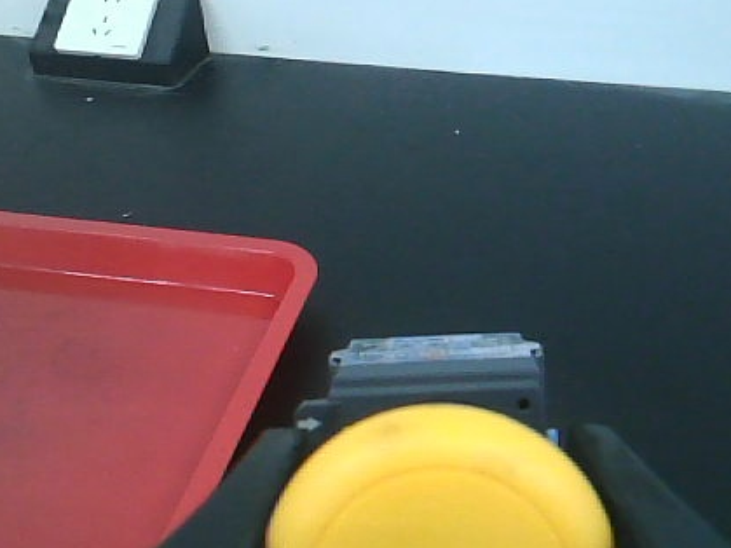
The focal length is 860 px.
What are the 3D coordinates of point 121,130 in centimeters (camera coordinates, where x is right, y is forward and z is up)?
(-21.3, 77.9, 12.6)

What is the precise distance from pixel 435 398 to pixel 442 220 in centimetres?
51.4

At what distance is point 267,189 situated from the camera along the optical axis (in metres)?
0.690

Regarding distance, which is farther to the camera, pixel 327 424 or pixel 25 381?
pixel 25 381

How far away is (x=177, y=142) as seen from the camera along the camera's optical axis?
2.484 feet

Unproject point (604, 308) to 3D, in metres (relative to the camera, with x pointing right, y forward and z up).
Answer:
(0.155, 0.551, -0.022)

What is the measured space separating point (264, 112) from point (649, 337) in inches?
16.76

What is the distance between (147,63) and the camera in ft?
2.748

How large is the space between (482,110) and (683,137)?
17.9cm

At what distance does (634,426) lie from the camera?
0.467 m

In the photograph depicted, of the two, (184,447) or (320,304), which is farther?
(320,304)

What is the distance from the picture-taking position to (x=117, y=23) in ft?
2.816

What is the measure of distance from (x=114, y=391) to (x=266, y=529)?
0.433 m

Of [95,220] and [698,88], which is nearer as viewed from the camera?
[95,220]

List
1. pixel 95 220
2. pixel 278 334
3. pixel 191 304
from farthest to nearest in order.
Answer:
1. pixel 95 220
2. pixel 191 304
3. pixel 278 334

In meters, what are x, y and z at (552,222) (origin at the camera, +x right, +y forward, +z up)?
(0.139, 0.636, 0.038)

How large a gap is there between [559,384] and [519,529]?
16.62 inches

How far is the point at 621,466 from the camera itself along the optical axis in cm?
10.0

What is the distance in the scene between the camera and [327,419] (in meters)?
0.130

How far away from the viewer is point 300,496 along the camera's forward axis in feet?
0.309

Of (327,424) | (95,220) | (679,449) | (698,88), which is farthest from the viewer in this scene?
(698,88)

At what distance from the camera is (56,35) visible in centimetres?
86.6
